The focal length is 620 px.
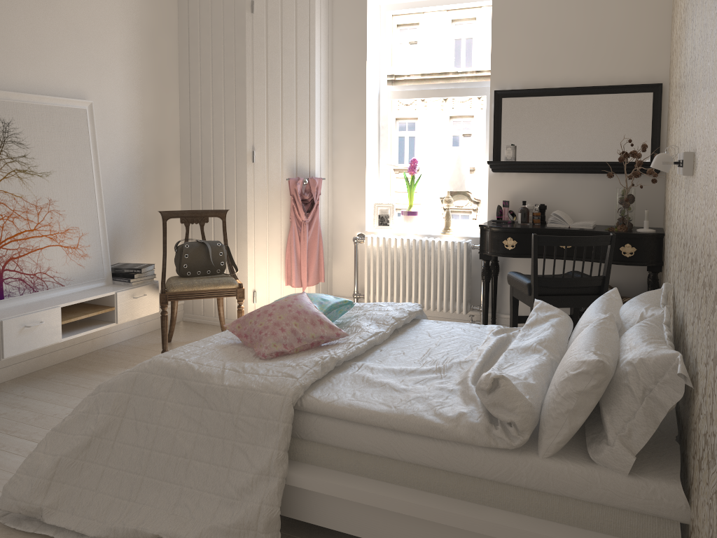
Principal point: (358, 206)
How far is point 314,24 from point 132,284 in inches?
88.3

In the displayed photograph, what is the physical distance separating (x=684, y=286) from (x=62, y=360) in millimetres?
3445

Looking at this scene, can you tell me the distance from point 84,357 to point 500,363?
2.83 m

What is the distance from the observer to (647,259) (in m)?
3.63

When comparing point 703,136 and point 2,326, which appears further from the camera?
point 2,326

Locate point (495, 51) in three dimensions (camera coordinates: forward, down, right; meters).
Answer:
(4.31, -1.08, 0.96)

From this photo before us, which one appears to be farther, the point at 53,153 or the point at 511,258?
the point at 511,258

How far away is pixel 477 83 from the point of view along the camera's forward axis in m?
4.65

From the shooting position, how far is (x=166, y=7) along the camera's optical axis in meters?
4.51

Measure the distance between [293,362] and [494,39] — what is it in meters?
2.99

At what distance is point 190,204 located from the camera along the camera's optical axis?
4697 mm

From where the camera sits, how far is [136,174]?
4302mm

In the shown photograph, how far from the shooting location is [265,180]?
4511 mm

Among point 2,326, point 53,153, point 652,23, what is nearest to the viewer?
point 2,326

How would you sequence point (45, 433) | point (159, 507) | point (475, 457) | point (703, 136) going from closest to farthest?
point (703, 136), point (475, 457), point (159, 507), point (45, 433)

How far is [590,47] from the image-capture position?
13.3ft

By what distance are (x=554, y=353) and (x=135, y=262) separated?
121 inches

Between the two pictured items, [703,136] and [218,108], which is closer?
[703,136]

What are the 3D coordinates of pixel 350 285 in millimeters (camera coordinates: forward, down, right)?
(4898, 624, -64)

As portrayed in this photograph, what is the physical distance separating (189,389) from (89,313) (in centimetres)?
175

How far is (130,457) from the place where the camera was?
210 cm

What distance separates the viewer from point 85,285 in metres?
3.76

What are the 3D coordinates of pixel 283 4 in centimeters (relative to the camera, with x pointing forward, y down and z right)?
(447, -146, -54)
